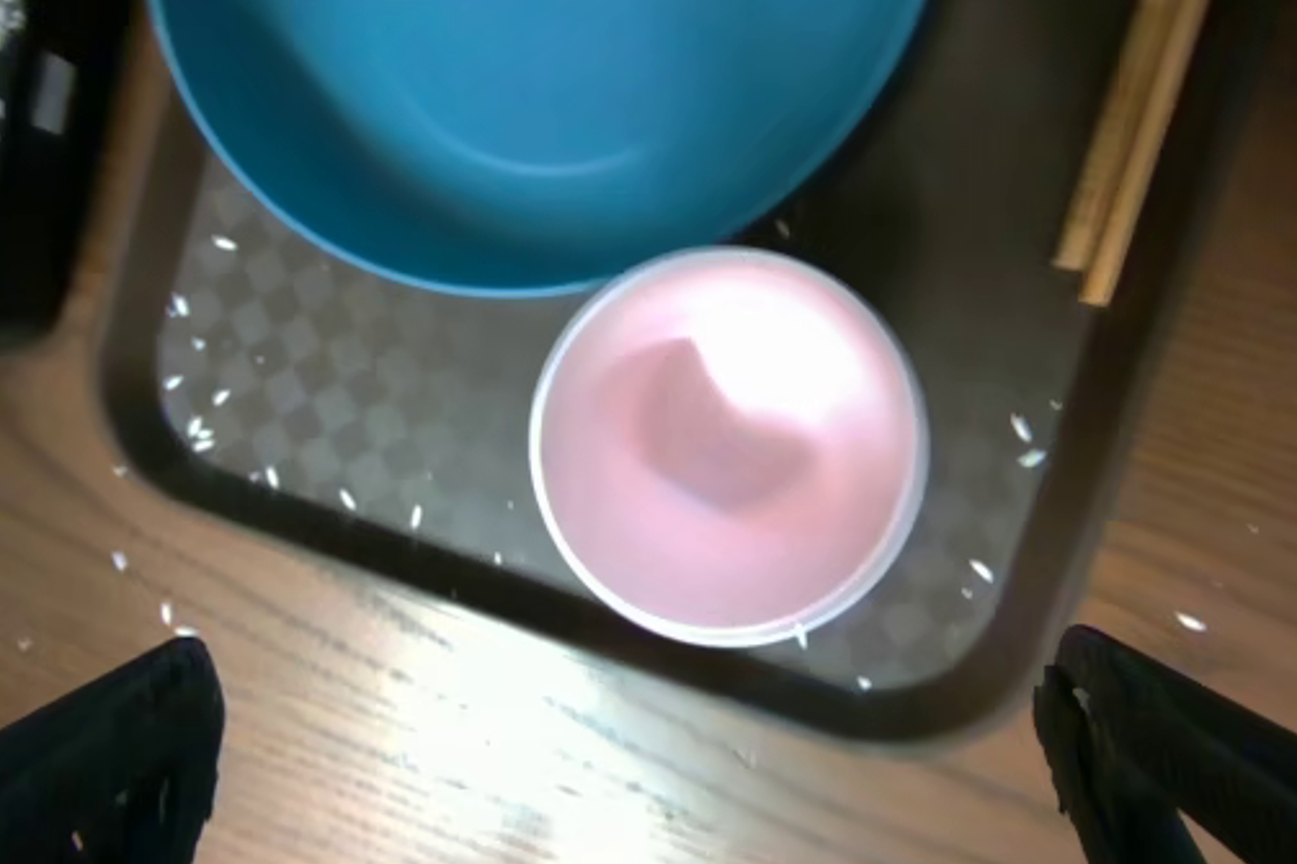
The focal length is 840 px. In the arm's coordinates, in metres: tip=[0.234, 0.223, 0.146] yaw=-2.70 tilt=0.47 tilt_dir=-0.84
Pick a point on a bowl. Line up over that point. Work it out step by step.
Bowl: pixel (516, 114)
Going straight down, the gripper lands at: (672, 576)
Offset right in the picture ≈ -0.054 m
Offset up in the picture ≈ 0.125 m
Picture right, in the arm's axes = (cos(yaw), sin(yaw)) = (cos(-2.70), sin(-2.70)) = (-0.904, -0.427)
Picture up, in the arm's axes = (-sin(yaw), cos(yaw)) = (0.427, -0.904)
Move = offset right * picture right + offset up * picture up = -0.054 * (-0.904, -0.427) + 0.125 * (0.427, -0.904) = (0.102, -0.090) m
Goal = tip + move = (0.234, 0.223) + (0.102, -0.090) = (0.336, 0.133) m
Length of the move = sqrt(0.102^2 + (-0.090)^2) = 0.136 m
Lined up before the move (within 0.02 m)? 0.136 >= 0.02, so no
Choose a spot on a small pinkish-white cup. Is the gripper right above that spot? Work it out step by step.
Small pinkish-white cup: pixel (731, 419)
Going straight down, the gripper lands at: (672, 576)
Offset right in the picture ≈ 0.011 m
Offset up in the picture ≈ 0.033 m
Picture right, in the arm's axes = (cos(yaw), sin(yaw)) = (cos(-2.70), sin(-2.70)) = (-0.904, -0.427)
Picture up, in the arm's axes = (-sin(yaw), cos(yaw)) = (0.427, -0.904)
Move = offset right * picture right + offset up * picture up = 0.011 * (-0.904, -0.427) + 0.033 * (0.427, -0.904) = (0.004, -0.035) m
Goal = tip + move = (0.234, 0.223) + (0.004, -0.035) = (0.238, 0.188) m
Length of the move = sqrt(0.004^2 + (-0.035)^2) = 0.035 m
Lined up (within 0.02 m)? 0.035 >= 0.02, so no
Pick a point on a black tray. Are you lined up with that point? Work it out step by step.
Black tray: pixel (357, 377)
Going straight down, the gripper lands at: (672, 576)
Offset right in the picture ≈ -0.106 m
Offset up in the picture ≈ 0.046 m
Picture right, in the arm's axes = (cos(yaw), sin(yaw)) = (cos(-2.70), sin(-2.70)) = (-0.904, -0.427)
Picture up, in the arm's axes = (-sin(yaw), cos(yaw)) = (0.427, -0.904)
Move = offset right * picture right + offset up * picture up = -0.106 * (-0.904, -0.427) + 0.046 * (0.427, -0.904) = (0.115, 0.004) m
Goal = tip + move = (0.234, 0.223) + (0.115, 0.004) = (0.349, 0.227) m
Length of the move = sqrt(0.115^2 + 0.004^2) = 0.115 m
Lined up (within 0.02 m)? 0.115 >= 0.02, so no
